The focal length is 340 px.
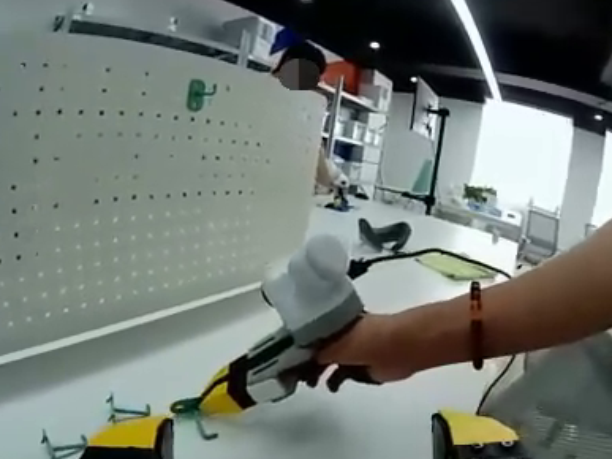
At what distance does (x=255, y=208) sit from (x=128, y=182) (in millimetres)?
232

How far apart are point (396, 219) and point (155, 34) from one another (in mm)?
2119

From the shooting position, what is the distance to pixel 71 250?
321mm

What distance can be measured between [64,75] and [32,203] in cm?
14.2

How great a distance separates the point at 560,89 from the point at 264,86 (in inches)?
206.68

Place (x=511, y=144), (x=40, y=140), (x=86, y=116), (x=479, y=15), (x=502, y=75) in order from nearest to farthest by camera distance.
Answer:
(x=40, y=140) → (x=86, y=116) → (x=479, y=15) → (x=502, y=75) → (x=511, y=144)

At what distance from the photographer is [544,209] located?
14.401ft

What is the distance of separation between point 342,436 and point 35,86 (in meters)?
0.480

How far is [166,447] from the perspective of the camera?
3.30 inches

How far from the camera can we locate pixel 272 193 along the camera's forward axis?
0.580m

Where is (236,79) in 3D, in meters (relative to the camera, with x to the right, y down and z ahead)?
(-0.100, -0.221, 0.450)

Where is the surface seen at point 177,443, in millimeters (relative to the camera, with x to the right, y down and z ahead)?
(-116, 190, 239)

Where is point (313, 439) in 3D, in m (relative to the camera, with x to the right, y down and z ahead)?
(0.009, 0.200, 0.276)

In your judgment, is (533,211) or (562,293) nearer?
(562,293)

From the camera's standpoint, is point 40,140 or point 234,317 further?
point 234,317

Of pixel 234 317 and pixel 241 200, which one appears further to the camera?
pixel 241 200

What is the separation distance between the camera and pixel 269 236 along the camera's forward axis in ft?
1.977

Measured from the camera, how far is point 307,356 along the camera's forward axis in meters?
0.252

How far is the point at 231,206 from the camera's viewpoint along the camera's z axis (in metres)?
0.511

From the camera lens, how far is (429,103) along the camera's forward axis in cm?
213.5

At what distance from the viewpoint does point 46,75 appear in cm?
24.4

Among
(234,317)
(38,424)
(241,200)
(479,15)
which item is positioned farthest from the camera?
(479,15)

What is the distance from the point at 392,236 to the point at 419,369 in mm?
799
